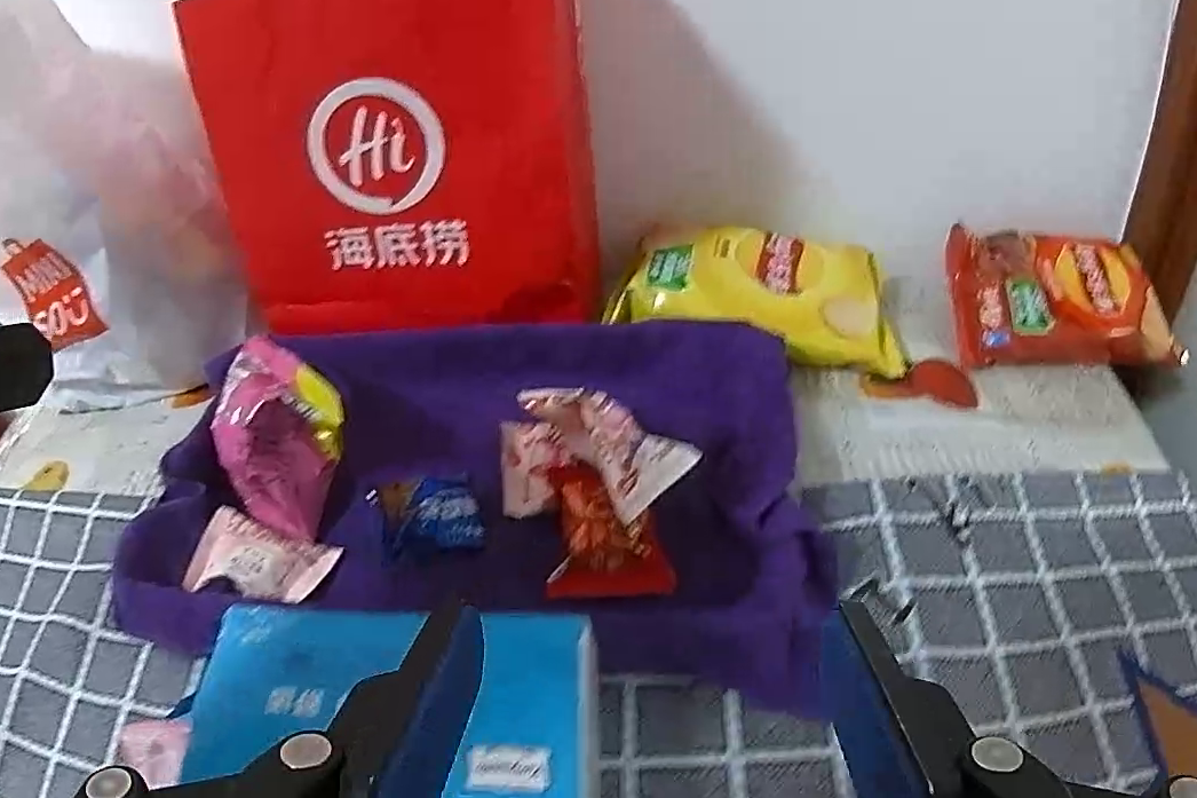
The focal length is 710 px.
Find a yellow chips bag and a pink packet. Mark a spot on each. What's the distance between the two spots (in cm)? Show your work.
Yellow chips bag: pixel (806, 293), depth ≈ 44.2 cm
Pink packet: pixel (266, 567), depth ≈ 30.2 cm
Gap across the image ≈ 32.5 cm
Depth gap = 44.2 - 30.2 = 14.0 cm
Straight-line distance = sqrt(gap across the image^2 + depth gap^2) = sqrt(32.5^2 + 14.0^2) = 35.4 cm
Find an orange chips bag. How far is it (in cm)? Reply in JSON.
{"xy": [1035, 298], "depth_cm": 44.0}
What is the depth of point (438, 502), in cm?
33.2
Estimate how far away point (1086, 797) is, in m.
0.07
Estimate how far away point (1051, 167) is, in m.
0.47
